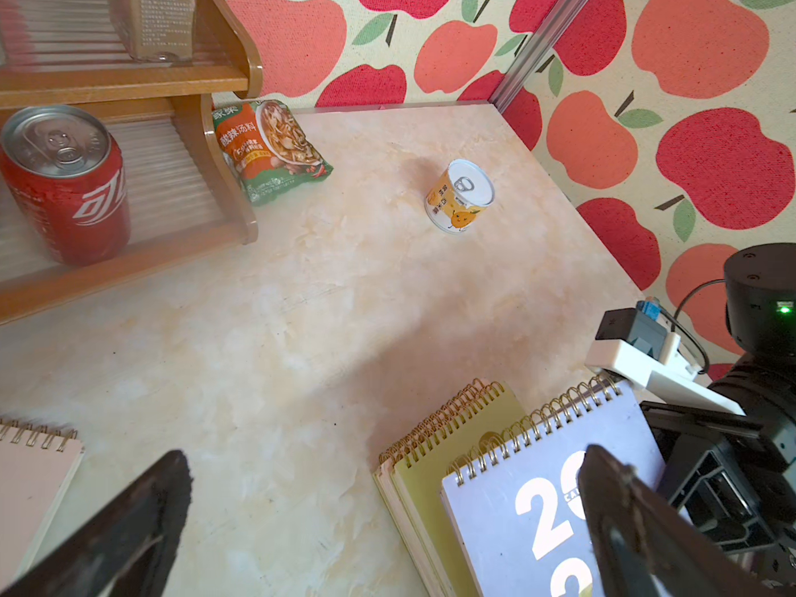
Q1. How should I move — left/right, up/down — so the gripper aims at the small can @ (60, 157)?
A1. left by 0.19 m / up by 0.03 m

Q2. Tell me how much farther the gripper must advance to line up with the small can @ (60, 157).
A2. 0.17 m

